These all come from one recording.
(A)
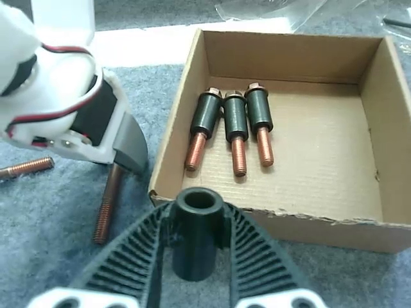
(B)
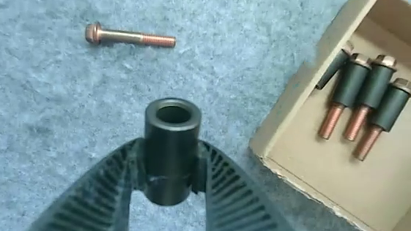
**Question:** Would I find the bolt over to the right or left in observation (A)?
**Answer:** left

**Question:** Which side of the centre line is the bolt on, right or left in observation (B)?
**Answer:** left

